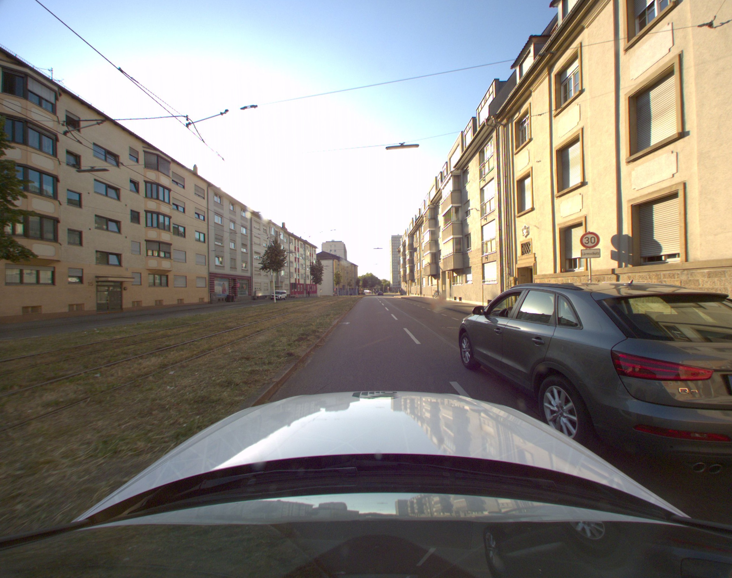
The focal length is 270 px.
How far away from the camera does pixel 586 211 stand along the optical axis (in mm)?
10384

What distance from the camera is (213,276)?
119 feet

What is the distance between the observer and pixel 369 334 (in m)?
9.17

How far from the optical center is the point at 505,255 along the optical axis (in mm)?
16569

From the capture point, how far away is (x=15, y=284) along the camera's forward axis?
16420mm

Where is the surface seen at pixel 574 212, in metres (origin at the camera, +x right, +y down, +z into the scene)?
(8.21, -2.97, 11.06)

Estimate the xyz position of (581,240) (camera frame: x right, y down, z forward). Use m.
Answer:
(7.52, -1.66, 9.79)

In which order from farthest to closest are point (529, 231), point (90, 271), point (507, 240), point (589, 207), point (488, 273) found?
point (90, 271), point (488, 273), point (507, 240), point (529, 231), point (589, 207)

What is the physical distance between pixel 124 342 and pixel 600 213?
16450 mm

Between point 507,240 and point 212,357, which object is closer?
point 212,357

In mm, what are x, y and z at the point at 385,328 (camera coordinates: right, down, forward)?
(552, 1529, 10384)

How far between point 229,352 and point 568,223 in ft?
43.3

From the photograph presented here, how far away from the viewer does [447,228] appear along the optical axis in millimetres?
25621

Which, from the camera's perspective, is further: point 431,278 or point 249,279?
point 249,279

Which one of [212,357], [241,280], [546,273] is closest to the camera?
[212,357]

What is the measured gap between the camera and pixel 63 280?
18.9 meters

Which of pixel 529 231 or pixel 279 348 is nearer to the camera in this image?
pixel 279 348

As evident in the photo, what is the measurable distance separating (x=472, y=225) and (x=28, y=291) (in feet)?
99.0

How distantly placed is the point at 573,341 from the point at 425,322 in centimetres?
959

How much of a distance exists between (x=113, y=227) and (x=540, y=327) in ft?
104

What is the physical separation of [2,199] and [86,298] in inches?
644

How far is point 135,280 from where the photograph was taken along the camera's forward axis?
24611 millimetres

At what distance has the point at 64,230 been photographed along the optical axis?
62.5ft
